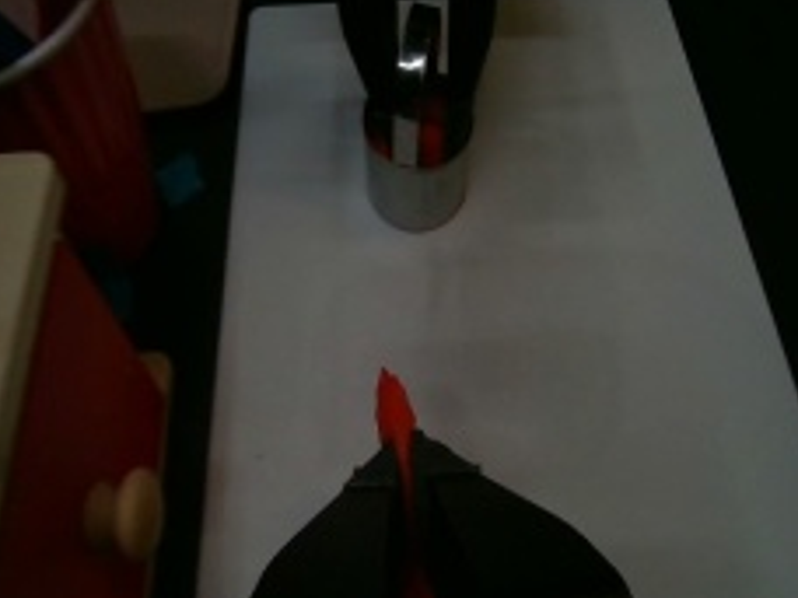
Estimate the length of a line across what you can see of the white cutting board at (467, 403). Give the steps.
True span ≈ 27.9 cm
Endpoints: (215, 403), (796, 403)
Apparent span = 796 - 215 = 581 px
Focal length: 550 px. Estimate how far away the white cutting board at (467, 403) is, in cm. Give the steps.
Distance from the camera = focal length * true span / apparent span = 550 * 27.9 / 581 = 26.4 cm
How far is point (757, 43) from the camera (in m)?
0.349
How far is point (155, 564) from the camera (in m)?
0.236
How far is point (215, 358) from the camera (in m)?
0.274
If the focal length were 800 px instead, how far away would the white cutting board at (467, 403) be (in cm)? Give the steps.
Distance from the camera = focal length * true span / apparent span = 800 * 27.9 / 581 = 38.4 cm
